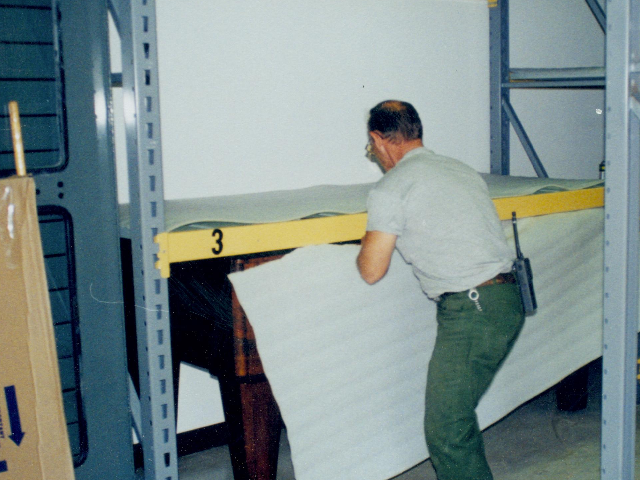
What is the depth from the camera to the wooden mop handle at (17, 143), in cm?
212.1
